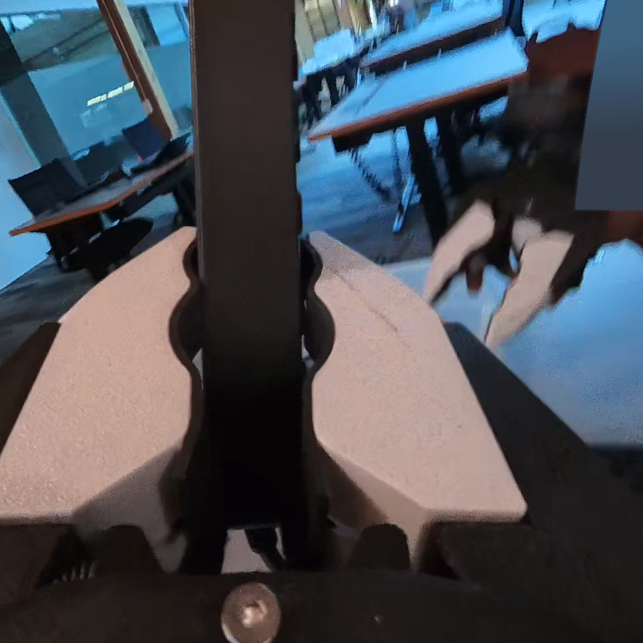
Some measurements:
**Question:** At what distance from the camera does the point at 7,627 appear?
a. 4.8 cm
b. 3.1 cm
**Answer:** a

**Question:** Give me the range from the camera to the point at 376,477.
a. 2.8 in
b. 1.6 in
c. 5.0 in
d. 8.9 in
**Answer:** a

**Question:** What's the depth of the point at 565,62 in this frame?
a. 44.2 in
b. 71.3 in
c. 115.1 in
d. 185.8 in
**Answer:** b

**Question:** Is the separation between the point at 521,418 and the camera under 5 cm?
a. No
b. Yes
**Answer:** a

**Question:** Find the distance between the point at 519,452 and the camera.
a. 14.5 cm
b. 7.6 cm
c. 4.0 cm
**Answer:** b

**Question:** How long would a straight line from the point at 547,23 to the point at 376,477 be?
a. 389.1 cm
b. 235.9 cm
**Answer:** b

